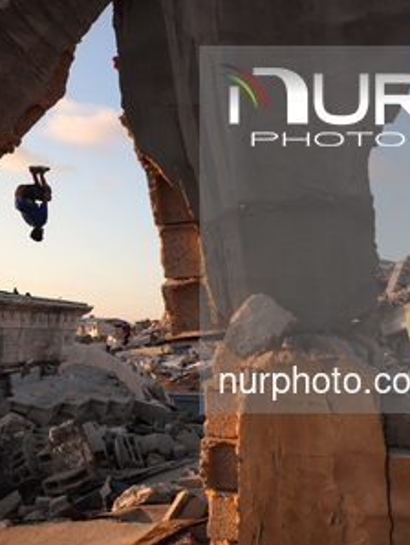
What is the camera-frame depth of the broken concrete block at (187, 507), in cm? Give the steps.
Edges: (163, 517), (207, 514)
Physical size across the line of sight ≈ 33.0 cm
Apparent size = √((207 − 163)² + (517 − 514)²) = 44 px
Focal length ≈ 540 px
Depth = focal length × physical size ÷ apparent size = 540 × 33.0 ÷ 44 = 405.0 cm
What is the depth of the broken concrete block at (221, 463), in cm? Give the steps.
Edges: (219, 440), (219, 490)
Physical size across the line of sight ≈ 27.5 cm
Apparent size = 490 − 440 = 50 px
Depth = focal length × physical size ÷ apparent size = 540 × 27.5 ÷ 50 = 297.0 cm
